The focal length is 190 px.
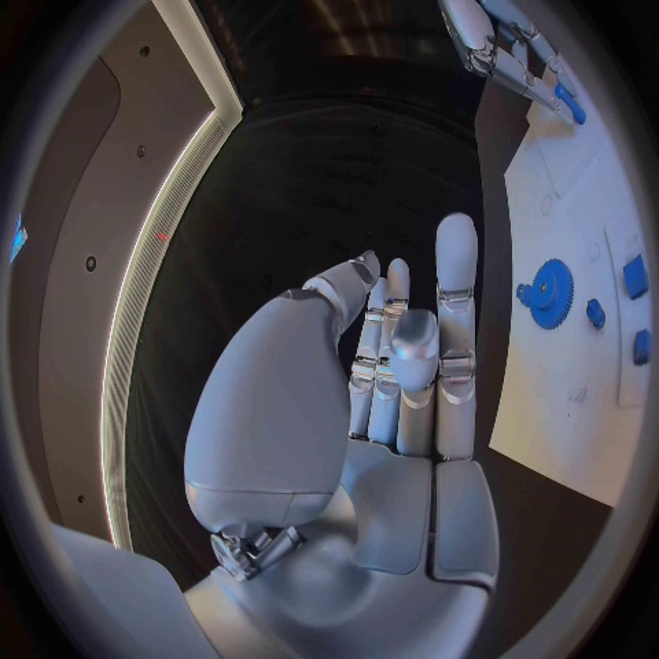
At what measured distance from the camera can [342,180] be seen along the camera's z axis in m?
0.643

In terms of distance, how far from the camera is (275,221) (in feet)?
2.273

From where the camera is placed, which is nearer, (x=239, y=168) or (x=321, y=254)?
(x=321, y=254)

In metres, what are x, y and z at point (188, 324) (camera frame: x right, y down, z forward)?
(-0.684, -0.022, 0.745)

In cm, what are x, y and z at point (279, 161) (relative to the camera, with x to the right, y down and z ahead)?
(-25.8, -66.0, 75.6)

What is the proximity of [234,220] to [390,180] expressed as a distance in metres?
0.701

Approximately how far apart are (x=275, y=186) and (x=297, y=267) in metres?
0.381

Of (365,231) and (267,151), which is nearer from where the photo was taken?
(365,231)

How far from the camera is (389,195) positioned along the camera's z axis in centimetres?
58.5

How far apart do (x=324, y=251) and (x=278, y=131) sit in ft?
2.560

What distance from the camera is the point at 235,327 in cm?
66.5

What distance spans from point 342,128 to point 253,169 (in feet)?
1.581

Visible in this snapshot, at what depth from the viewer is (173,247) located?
897 mm

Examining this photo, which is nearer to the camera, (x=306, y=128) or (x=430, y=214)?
(x=430, y=214)

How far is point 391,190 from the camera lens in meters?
0.585

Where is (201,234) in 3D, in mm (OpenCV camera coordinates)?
(-711, -419, 824)

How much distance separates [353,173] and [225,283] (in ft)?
2.069

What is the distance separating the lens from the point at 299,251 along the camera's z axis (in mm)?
639

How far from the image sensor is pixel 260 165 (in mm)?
791

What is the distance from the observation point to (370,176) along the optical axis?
2.022 feet

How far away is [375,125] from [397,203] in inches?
16.38
